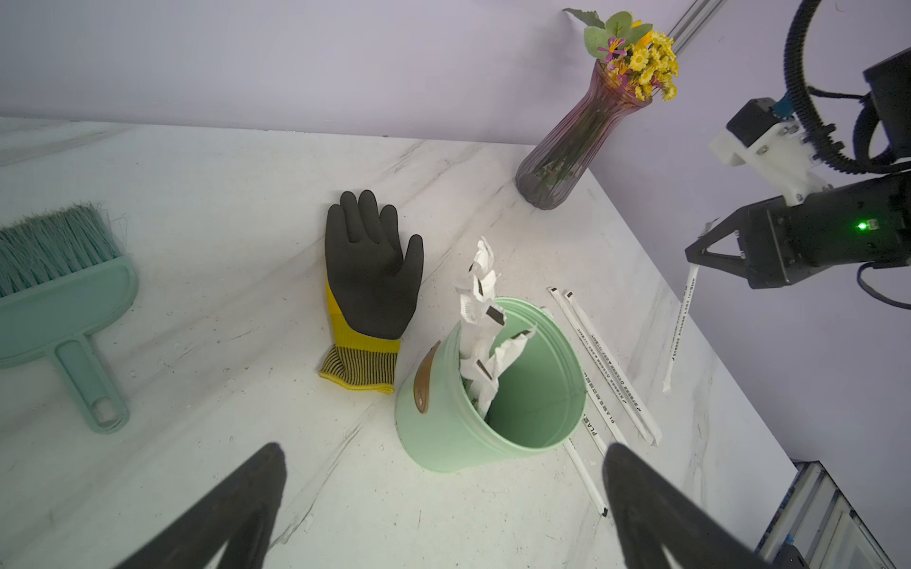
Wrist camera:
Input: left or right: which way must the black-and-yellow glove @ column 368, row 276 be moved to line up with the gripper?
Output: right
Input: Going from the mint-green storage container @ column 444, row 439 to the black-and-yellow glove @ column 368, row 276, what are the camera-frame left/right, up/down and forward/back distances?
Output: 0.089 meters to the left; 0.117 meters up; 0.130 meters forward
